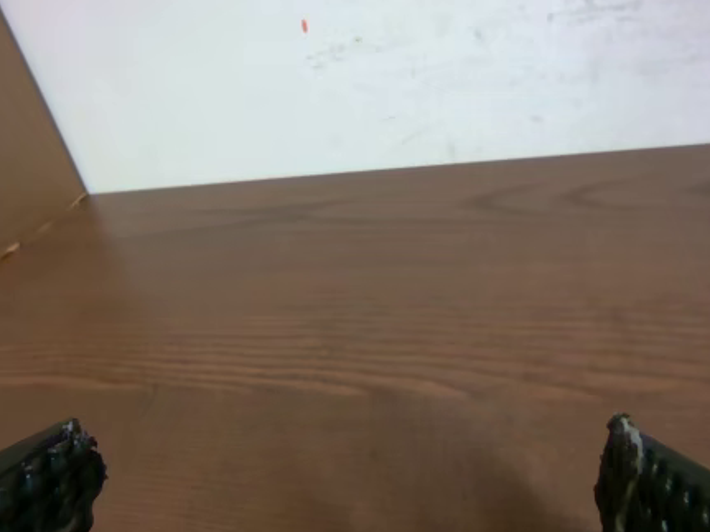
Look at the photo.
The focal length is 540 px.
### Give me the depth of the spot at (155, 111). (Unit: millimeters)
The spot at (155, 111) has a depth from the camera of 639 mm.

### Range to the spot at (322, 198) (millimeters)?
Seen from the camera, the spot at (322, 198) lies at a depth of 586 mm.

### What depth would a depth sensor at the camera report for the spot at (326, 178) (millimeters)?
From where the picture was taken, the spot at (326, 178) is about 629 mm away.

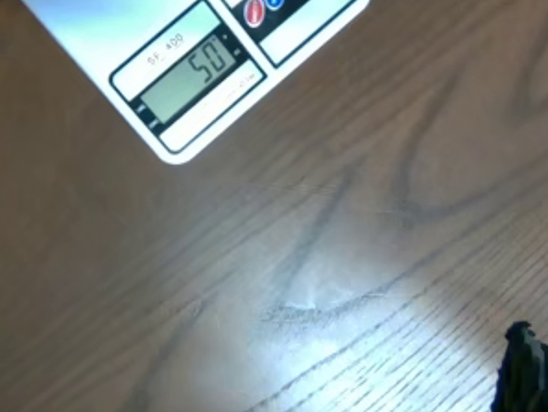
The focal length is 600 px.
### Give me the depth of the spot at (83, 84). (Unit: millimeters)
The spot at (83, 84) has a depth from the camera of 318 mm.

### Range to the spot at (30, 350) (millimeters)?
Seen from the camera, the spot at (30, 350) lies at a depth of 329 mm.

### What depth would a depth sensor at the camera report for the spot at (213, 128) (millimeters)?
From where the picture was taken, the spot at (213, 128) is about 321 mm away.

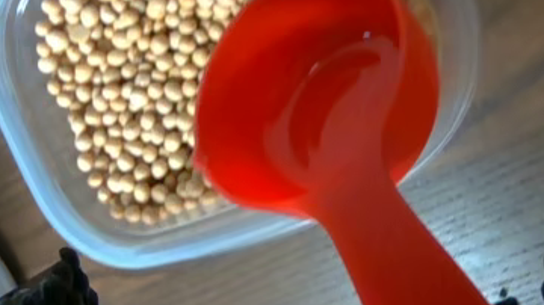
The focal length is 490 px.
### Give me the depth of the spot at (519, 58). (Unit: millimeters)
The spot at (519, 58) has a depth from the camera of 173 mm.

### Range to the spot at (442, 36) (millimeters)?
Seen from the camera, the spot at (442, 36) lies at a depth of 121 mm.

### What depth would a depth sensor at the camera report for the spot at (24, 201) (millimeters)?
From where the picture was taken, the spot at (24, 201) is about 296 mm away.

